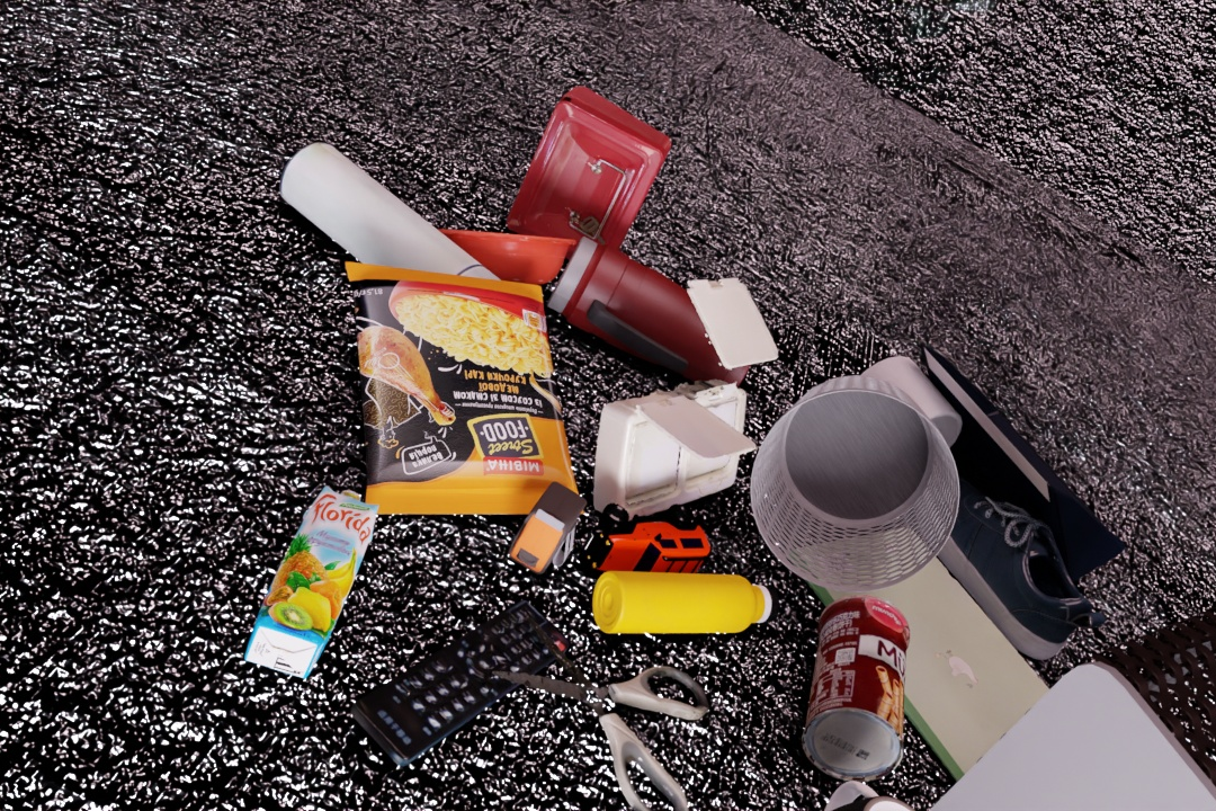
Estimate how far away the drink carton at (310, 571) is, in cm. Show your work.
Edge pixels: (353, 492), (273, 669)
Real size across the view ≈ 11.7 cm
Size in the image = √((353 - 273)² + (669 - 492)²) = 194 px
Focal length ≈ 1030 px
Depth = focal length × real size / size in the image = 1030 × 11.7 / 194 = 62.1 cm
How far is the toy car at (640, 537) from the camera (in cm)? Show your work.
Edge pixels: (593, 534), (705, 561)
Real size across the view ≈ 8.6 cm
Size in the image = √((705 - 593)² + (561 - 534)²) = 115 px
Depth = focal length × real size / size in the image = 1030 × 8.6 / 115 = 77.0 cm
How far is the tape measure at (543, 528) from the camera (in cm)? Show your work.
Edge pixels: (573, 491), (528, 569)
Real size across the view ≈ 6.4 cm
Size in the image = √((573 - 528)² + (569 - 491)²) = 90 px
Depth = focal length × real size / size in the image = 1030 × 6.4 / 90 = 73.2 cm
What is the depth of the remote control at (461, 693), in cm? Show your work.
Edge pixels: (373, 739), (546, 618)
Real size across the view ≈ 12.8 cm
Size in the image = √((546 - 373)² + (739 - 618)²) = 211 px
Depth = focal length × real size / size in the image = 1030 × 12.8 / 211 = 62.5 cm
